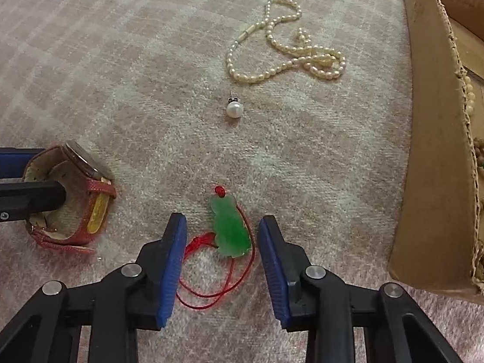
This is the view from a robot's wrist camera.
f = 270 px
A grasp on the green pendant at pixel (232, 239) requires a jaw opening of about 14mm.
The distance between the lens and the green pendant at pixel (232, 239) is 117mm.
